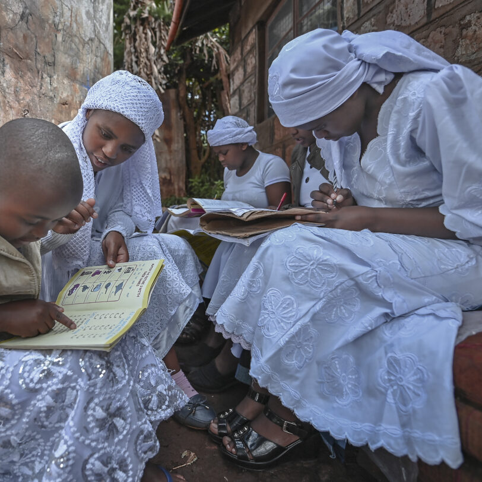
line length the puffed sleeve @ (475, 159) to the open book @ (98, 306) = 29 inches.
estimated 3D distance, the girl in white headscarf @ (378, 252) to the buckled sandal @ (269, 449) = 18 inches.
